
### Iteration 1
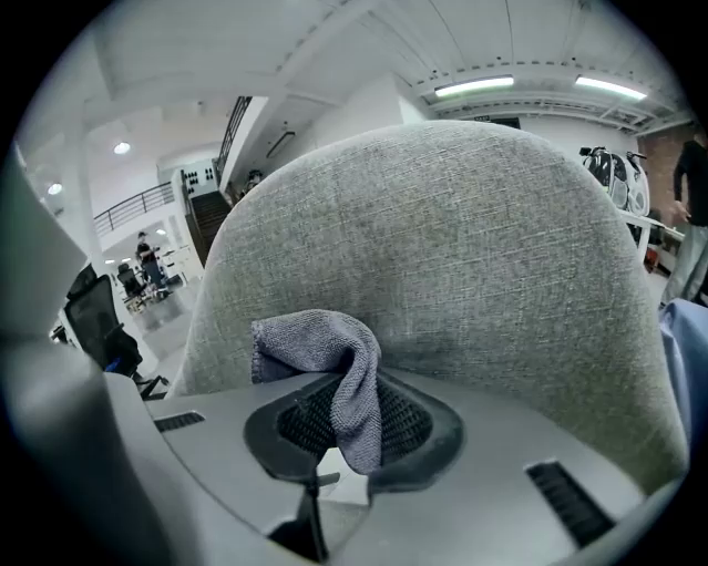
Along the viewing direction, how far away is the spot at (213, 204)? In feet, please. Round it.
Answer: 15
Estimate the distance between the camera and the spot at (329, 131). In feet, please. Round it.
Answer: 8

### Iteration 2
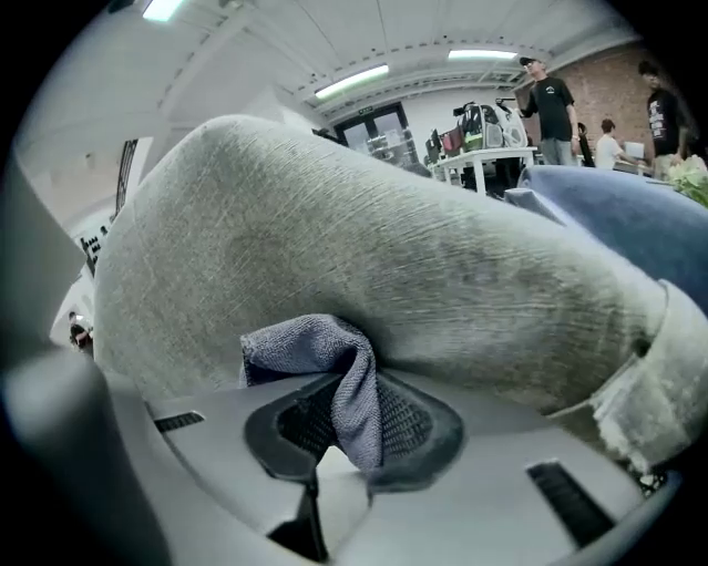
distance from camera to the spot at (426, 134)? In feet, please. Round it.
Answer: 10
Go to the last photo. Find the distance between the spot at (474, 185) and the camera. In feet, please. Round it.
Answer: 5
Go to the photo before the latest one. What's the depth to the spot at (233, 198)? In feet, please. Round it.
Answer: 14
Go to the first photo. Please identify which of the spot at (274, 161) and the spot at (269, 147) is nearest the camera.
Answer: spot at (269, 147)
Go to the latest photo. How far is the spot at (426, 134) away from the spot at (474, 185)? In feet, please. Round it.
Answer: 10
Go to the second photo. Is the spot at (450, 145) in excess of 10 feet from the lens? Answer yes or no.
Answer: No
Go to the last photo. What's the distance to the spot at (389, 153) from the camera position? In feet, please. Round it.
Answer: 12
